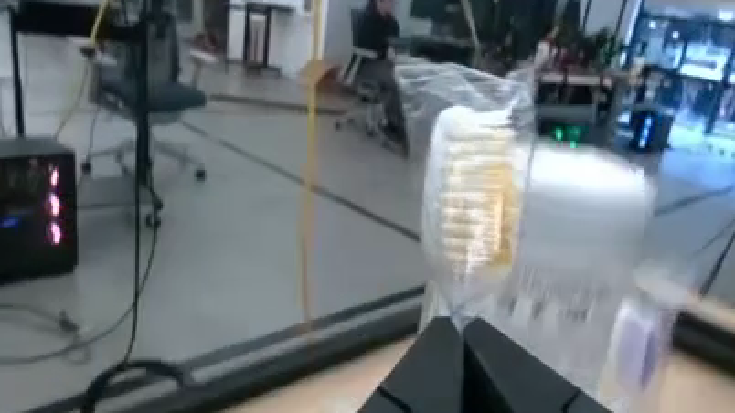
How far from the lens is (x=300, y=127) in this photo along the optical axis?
522.1cm

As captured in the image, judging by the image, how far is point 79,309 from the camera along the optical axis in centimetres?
206.9

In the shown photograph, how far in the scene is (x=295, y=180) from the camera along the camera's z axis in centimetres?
381.0

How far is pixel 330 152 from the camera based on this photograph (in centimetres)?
457.0

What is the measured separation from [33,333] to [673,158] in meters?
4.595

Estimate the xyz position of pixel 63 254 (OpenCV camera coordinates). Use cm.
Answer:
(-114.9, 18.5, 229.1)

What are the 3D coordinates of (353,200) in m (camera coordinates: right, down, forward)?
(-0.076, -0.036, 3.557)

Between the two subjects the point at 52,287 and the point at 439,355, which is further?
the point at 52,287

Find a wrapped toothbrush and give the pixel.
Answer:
[479, 201]

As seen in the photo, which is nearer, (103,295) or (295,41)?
(103,295)

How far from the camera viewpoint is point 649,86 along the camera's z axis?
480.1cm

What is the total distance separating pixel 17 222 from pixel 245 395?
6.875ft

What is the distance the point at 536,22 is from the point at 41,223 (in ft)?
12.952

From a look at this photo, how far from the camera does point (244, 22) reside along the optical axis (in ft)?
18.300

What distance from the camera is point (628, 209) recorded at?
0.843 ft

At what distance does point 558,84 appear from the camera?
15.199ft

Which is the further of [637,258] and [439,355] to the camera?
[637,258]

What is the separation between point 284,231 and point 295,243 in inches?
6.32
